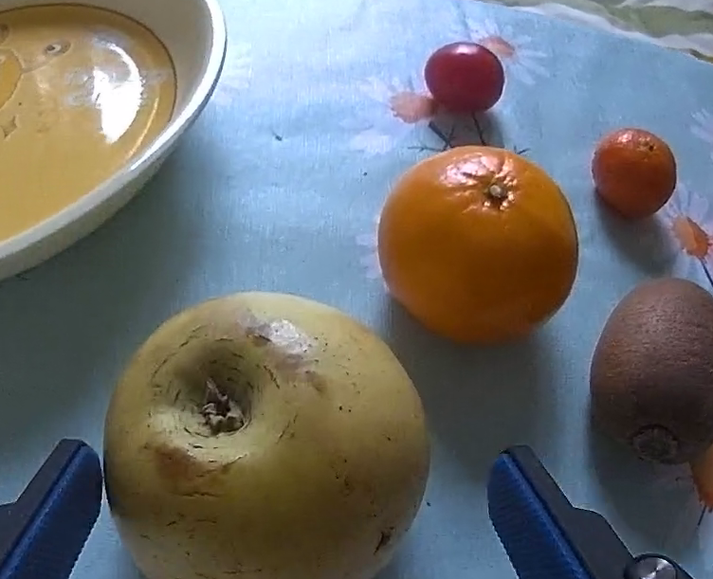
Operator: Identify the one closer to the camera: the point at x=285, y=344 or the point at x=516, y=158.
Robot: the point at x=285, y=344
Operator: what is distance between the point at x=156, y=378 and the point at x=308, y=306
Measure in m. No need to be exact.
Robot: about 0.03m
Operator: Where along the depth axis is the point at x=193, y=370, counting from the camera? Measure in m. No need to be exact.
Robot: about 0.10m
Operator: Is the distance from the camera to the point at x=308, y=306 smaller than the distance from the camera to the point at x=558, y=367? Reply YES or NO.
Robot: YES
